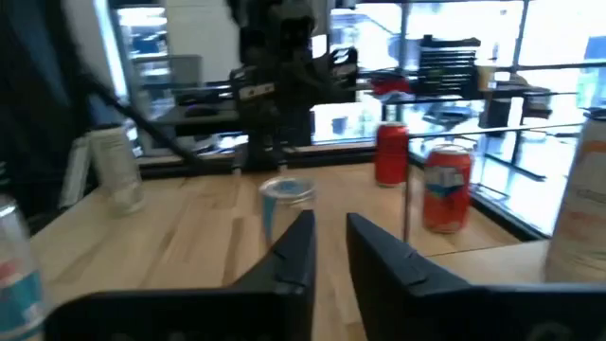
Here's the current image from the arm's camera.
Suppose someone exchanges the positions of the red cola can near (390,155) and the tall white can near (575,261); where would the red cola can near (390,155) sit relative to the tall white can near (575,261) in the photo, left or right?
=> right
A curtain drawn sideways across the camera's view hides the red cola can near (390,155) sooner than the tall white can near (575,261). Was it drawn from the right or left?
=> left
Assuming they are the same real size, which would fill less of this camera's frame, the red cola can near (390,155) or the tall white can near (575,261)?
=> the red cola can
